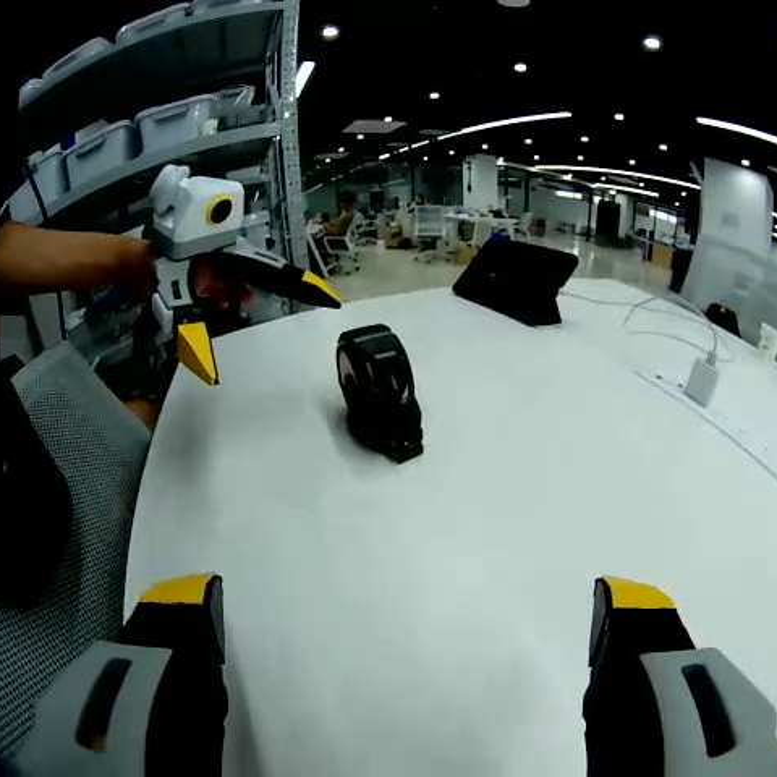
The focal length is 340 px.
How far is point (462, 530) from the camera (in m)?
0.211
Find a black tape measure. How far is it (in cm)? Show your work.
Pixel: (384, 416)
Endpoints: (365, 328), (393, 461)
Span in the image = sqrt((393 - 365)**2 + (461 - 328)**2) = 136 px
Real span ~ 10.8 cm
Depth = focal length * real span / span in the image = 340 * 10.8 / 136 = 27.0 cm
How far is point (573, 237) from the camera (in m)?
4.532
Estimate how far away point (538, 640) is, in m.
0.144
